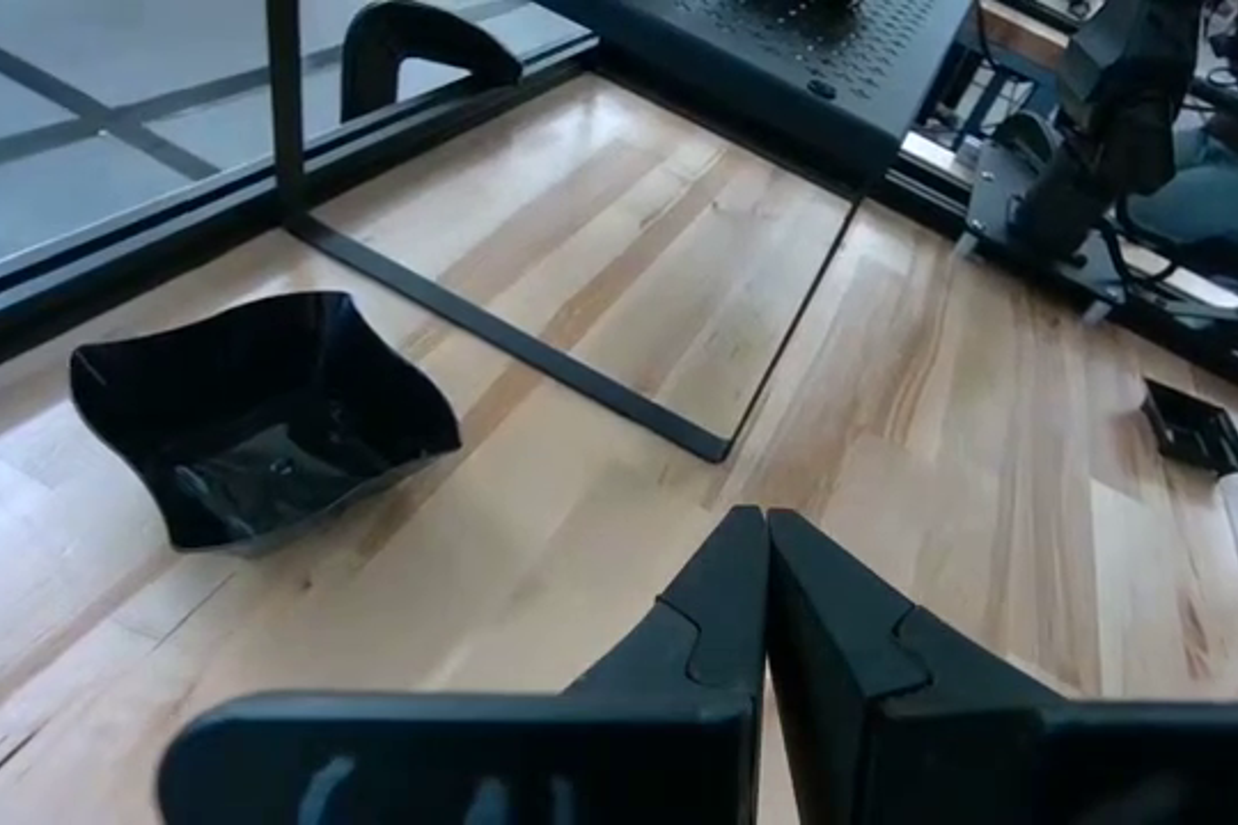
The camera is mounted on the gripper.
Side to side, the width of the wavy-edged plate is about 8 centimeters.
